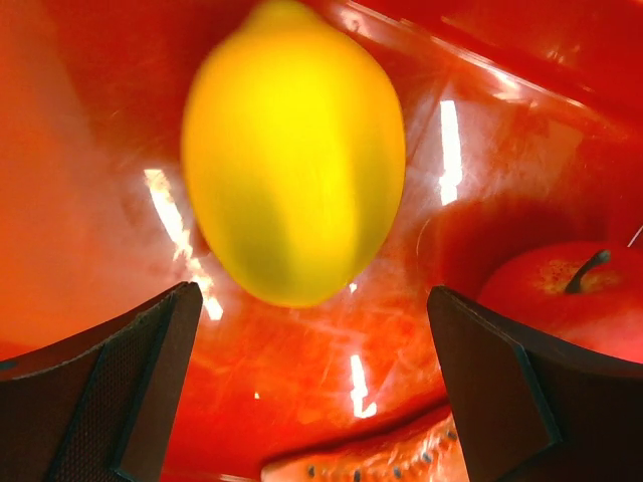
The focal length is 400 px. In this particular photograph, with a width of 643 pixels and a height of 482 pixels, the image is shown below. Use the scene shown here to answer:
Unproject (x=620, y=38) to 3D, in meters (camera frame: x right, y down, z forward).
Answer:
(0.112, -0.077, 0.147)

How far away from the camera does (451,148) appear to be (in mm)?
162

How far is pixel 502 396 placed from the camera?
0.090 m

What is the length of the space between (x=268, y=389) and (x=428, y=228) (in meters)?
0.117

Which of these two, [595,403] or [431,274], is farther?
[431,274]

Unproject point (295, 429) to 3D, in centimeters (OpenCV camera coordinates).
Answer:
(-1.5, 10.5, 22.2)

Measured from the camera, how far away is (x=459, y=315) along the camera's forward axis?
0.116m

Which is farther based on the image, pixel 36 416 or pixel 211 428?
pixel 211 428

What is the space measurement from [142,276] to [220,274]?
3.5 centimetres

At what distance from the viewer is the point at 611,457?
61mm

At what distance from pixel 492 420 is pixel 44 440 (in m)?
0.093

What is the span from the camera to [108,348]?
0.277 feet

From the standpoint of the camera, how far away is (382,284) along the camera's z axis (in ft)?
0.614

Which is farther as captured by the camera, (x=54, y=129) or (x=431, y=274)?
(x=431, y=274)

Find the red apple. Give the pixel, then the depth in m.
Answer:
(574, 292), 0.138 m

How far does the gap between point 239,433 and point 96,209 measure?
0.142m

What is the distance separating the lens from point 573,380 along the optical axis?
0.215 ft

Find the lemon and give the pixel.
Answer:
(293, 152)

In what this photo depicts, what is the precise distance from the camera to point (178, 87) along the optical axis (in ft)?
0.474
